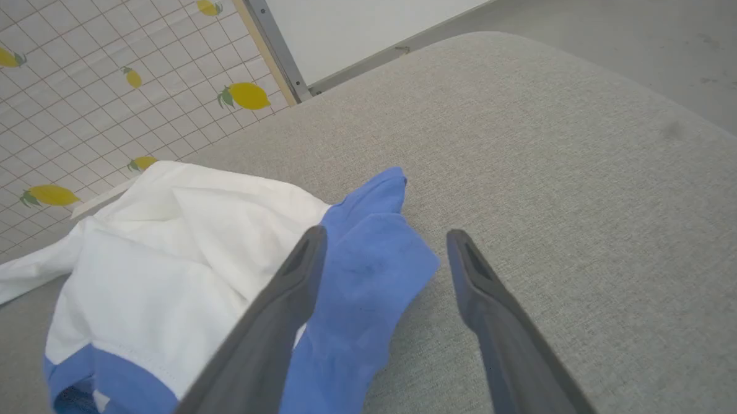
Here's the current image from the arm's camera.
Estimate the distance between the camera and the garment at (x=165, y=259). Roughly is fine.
approx. 8 in
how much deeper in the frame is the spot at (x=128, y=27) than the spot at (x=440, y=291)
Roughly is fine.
approx. 18 in
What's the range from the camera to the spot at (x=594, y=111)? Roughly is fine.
approx. 10 in
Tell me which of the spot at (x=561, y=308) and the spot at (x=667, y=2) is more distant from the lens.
the spot at (x=667, y=2)
